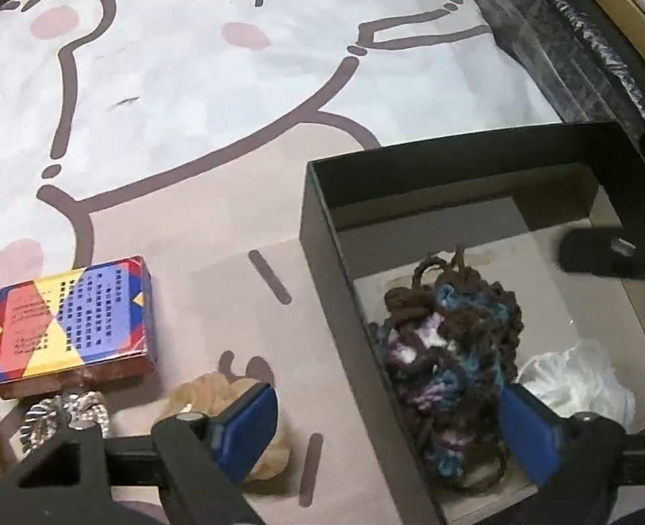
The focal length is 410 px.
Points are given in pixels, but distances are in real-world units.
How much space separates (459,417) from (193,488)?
14.8 cm

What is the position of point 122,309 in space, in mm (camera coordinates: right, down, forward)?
(-97, 23, 183)

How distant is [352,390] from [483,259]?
0.357 ft

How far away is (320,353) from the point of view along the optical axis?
0.22 metres

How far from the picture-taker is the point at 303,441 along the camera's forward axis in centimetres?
20.4

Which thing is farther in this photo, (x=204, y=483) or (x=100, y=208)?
(x=100, y=208)

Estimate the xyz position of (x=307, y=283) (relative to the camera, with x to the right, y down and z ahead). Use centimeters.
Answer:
(-0.8, 1.1, 23.0)

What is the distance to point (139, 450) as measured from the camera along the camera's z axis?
81 mm

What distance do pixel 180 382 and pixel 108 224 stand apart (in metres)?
0.10

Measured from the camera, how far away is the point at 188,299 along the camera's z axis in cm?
21.7

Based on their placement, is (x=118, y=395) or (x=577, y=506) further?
(x=118, y=395)

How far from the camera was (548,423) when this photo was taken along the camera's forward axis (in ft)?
0.28

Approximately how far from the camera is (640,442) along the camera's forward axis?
66 millimetres

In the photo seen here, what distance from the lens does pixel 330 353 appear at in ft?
0.72

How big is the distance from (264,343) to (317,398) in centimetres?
4.1

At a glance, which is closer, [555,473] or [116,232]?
[555,473]

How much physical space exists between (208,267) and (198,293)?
16 mm

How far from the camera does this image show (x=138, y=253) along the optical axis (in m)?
0.22

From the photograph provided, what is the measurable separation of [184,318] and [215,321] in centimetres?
1.7

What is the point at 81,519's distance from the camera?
0.05 metres

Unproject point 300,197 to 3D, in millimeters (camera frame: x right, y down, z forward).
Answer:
(-13, -38, 242)
